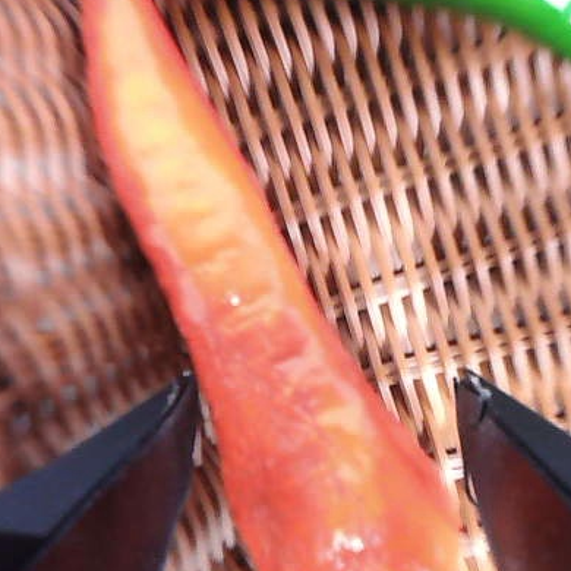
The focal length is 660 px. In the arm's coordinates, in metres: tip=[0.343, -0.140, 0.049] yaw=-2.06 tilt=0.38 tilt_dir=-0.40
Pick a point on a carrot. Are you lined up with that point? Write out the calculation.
Carrot: pixel (243, 347)
Spot straight below the gripper: (328, 394)
Error right in the image ≈ -0.015 m
Error up in the image ≈ 0.010 m
Image right, in the arm's axes = (cos(yaw), sin(yaw)) = (cos(-2.06), sin(-2.06)) = (-0.470, -0.883)
Image up, in the arm's axes = (-sin(yaw), cos(yaw)) = (0.883, -0.470)
Move = error right · image right + error up · image up = -0.015 · (-0.470, -0.883) + 0.010 · (0.883, -0.470) = (0.016, 0.009) m
Target = tip + move = (0.343, -0.140) + (0.016, 0.009) = (0.359, -0.131) m
Distance to move = √(0.016² + 0.009²) = 0.018 m
Lined up (within 0.02 m)? 0.018 < 0.02, so yes
